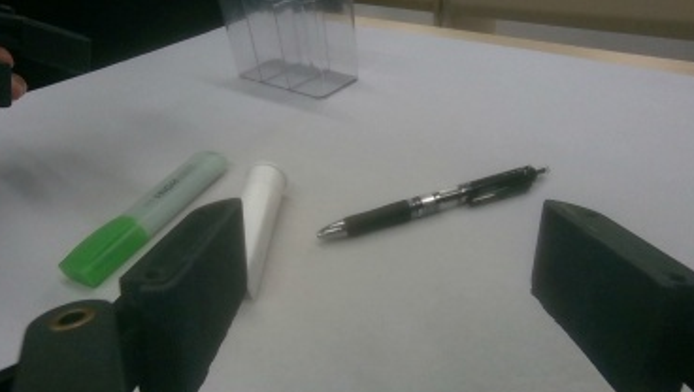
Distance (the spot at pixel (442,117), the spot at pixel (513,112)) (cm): 6
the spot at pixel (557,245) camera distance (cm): 9
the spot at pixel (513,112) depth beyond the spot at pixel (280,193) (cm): 9
